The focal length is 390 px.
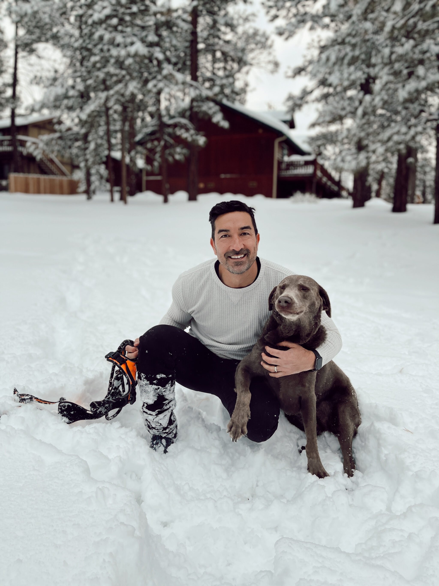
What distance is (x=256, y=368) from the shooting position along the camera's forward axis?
2385 millimetres

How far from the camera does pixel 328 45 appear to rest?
519 inches

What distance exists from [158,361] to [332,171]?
1343 centimetres

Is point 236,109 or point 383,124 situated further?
point 236,109

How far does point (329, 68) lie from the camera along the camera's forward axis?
497 inches

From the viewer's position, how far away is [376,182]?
38250 mm

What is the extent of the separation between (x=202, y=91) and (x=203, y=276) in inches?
625

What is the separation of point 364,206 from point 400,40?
7.45 m

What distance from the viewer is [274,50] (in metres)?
19.2

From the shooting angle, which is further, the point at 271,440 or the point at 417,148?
the point at 417,148

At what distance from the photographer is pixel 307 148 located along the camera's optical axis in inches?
1144

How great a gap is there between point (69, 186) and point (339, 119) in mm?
17900

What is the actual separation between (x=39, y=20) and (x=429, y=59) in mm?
17039

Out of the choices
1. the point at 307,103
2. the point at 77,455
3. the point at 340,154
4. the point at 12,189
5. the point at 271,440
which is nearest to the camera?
the point at 77,455

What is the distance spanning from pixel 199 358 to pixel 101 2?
17.7m

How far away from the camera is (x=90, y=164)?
19.3m

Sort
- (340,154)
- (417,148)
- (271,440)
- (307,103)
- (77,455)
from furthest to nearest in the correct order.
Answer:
(307,103) → (340,154) → (417,148) → (271,440) → (77,455)

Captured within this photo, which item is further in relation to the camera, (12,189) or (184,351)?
(12,189)

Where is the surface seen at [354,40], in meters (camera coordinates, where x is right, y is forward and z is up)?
(3.86, 11.27, 7.24)

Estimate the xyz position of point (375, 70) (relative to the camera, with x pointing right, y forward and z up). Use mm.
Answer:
(4199, 10555, 5978)

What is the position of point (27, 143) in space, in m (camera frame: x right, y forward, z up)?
(-10.59, 21.66, 8.27)

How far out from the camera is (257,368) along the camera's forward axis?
2.38 meters

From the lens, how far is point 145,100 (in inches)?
693
